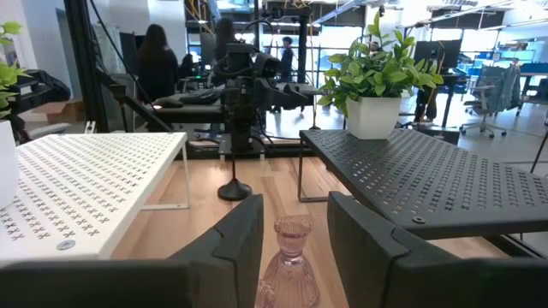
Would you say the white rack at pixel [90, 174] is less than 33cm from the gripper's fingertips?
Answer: Yes.
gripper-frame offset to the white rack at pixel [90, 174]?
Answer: 19.6cm left, 6.2cm down, 16.0cm forward.
